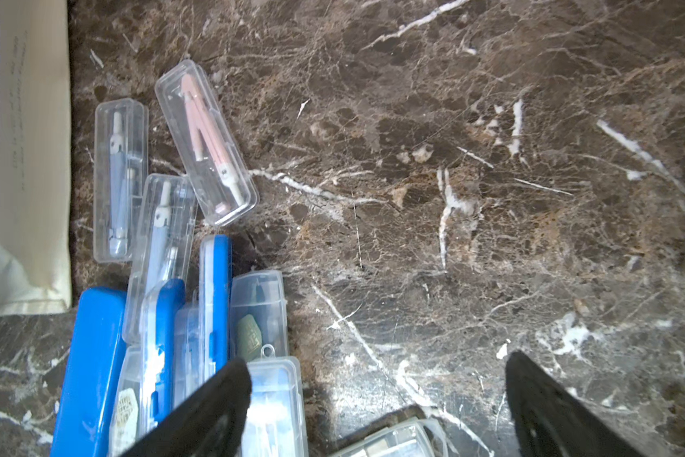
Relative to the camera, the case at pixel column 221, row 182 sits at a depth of 23.0 cm.
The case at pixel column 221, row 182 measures 4.7 cm across.
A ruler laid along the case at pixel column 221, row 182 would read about 13.9 cm.
